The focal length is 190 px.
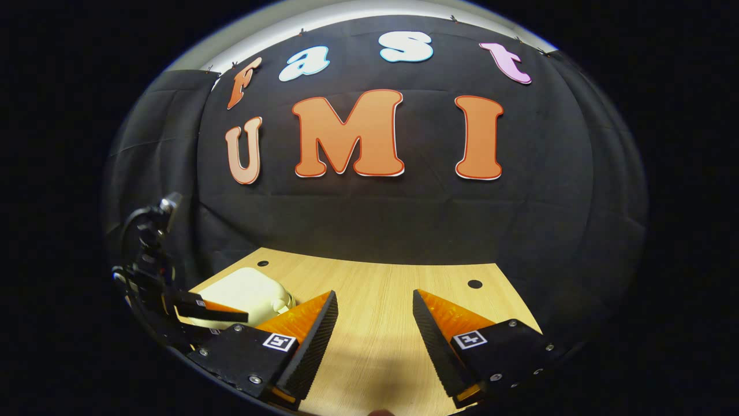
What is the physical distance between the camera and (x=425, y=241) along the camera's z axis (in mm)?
623

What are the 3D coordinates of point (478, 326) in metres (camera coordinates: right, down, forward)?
(0.064, 0.067, 0.083)

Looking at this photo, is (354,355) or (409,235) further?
(409,235)

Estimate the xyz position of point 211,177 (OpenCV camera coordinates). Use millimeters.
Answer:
(-752, -267, 646)

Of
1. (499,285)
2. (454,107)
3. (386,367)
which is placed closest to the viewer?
(386,367)

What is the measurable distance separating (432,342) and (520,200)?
2.147ft

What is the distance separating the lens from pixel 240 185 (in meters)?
0.644

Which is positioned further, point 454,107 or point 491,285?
point 491,285

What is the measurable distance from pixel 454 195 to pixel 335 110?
0.466 meters

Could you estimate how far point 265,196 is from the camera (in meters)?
0.654

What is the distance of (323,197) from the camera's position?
610mm

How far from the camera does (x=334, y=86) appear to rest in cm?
43.4

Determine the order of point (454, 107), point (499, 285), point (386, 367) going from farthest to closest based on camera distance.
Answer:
point (499, 285), point (454, 107), point (386, 367)

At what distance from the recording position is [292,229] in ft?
2.298

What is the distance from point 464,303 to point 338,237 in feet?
1.622

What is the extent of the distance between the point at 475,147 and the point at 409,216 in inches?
12.67

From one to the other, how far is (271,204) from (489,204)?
783 millimetres

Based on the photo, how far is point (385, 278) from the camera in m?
0.630

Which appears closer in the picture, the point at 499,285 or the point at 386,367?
the point at 386,367

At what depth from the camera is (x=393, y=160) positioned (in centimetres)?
51.1

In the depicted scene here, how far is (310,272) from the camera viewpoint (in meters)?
0.666

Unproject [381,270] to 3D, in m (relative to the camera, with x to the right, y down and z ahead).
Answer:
(0.047, 0.182, 0.682)

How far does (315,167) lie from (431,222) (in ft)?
1.377
